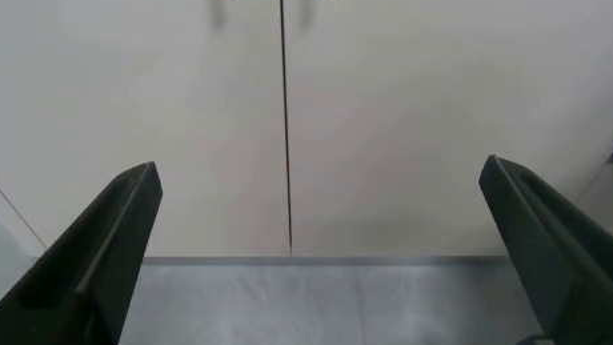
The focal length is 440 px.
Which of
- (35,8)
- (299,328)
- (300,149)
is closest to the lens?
(35,8)

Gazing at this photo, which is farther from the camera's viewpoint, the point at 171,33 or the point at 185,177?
the point at 185,177

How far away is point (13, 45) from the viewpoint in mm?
388

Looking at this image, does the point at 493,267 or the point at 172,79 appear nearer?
the point at 172,79

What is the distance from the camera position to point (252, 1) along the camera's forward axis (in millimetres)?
381

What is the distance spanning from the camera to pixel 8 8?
1.195 feet

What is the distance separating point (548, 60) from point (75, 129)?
0.476 meters

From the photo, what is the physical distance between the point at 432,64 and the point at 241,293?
0.487 m

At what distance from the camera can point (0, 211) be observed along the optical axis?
0.550 metres

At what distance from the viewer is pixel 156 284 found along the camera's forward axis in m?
0.730

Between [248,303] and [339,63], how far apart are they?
1.488 feet

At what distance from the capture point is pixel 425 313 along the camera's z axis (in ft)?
2.355

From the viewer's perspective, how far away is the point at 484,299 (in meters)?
0.733

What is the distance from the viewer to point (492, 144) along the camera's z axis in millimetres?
498

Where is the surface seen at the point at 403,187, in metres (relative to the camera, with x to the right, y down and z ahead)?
(0.121, 0.018, 0.553)

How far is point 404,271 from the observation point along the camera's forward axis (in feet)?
2.504

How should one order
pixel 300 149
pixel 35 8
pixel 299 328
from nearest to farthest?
pixel 35 8, pixel 300 149, pixel 299 328

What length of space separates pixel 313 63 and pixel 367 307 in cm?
45.0

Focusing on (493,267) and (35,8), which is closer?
(35,8)

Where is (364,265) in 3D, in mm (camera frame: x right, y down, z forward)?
(102, 163, 766)

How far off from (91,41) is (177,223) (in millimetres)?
278

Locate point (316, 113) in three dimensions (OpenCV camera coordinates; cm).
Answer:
(1.1, -6.2, 47.0)

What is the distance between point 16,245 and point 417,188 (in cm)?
55.2
